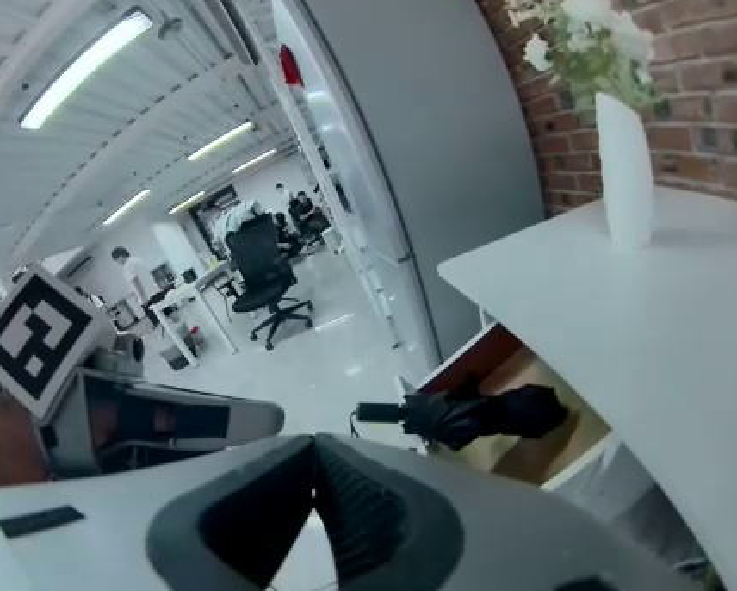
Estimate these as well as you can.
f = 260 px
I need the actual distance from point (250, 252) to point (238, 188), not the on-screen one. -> Best guess: 97 inches.
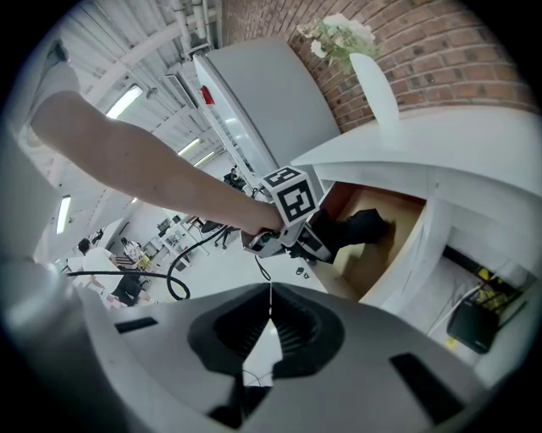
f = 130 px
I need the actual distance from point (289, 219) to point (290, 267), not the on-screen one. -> Best guess: 37 inches.
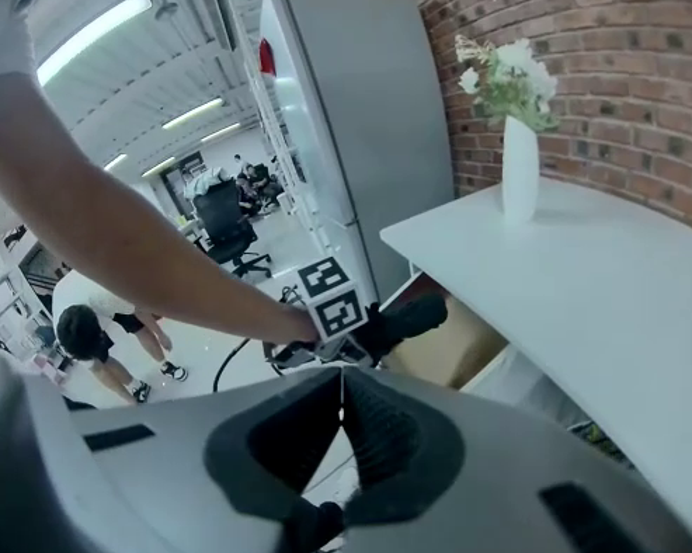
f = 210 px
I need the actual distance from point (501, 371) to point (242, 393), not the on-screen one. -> Best guess: 17 inches.
